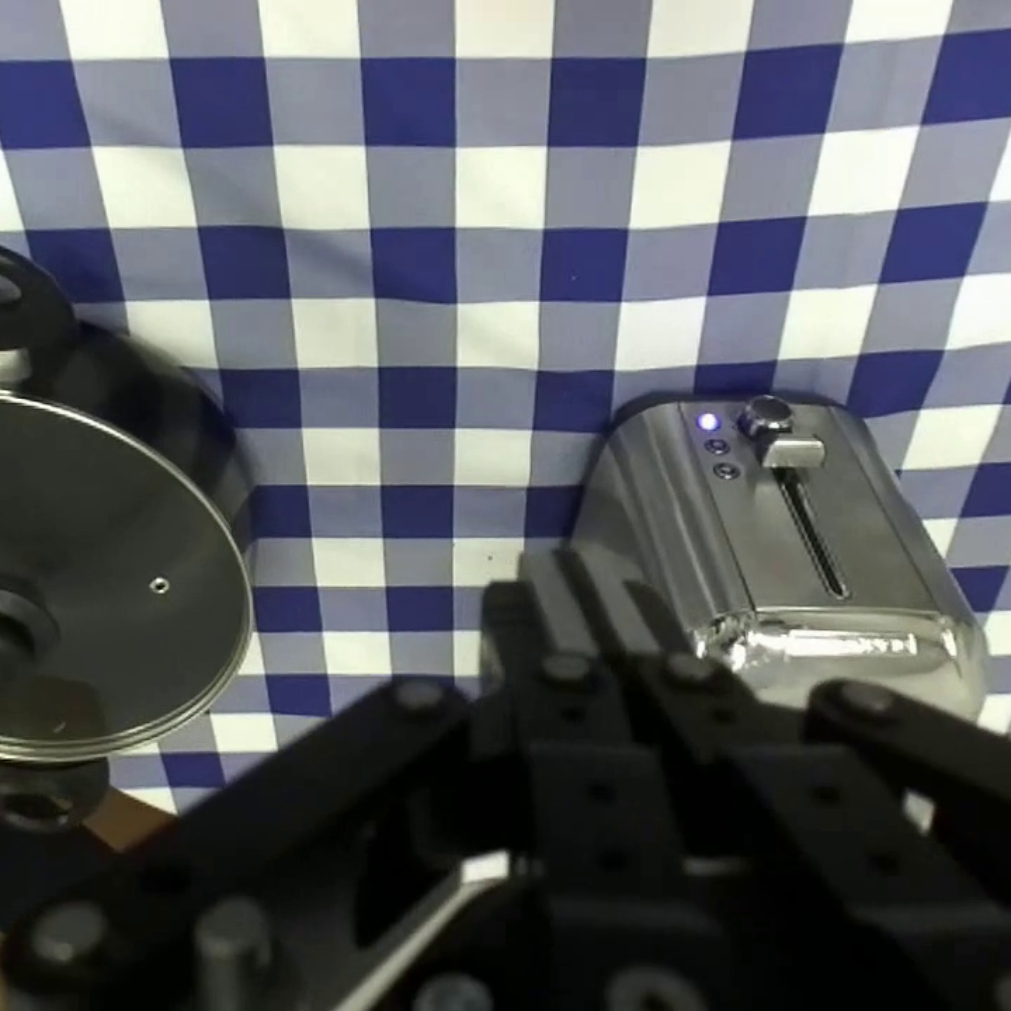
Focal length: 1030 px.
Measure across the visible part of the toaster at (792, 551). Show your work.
True size ≈ 20.5 cm
Edge pixels: (572, 537), (943, 561)
Apparent size = √((943 − 572)² + (561 − 537)²) = 372 px
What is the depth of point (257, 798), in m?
0.10
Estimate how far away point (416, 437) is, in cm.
59.7
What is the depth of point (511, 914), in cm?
9.2
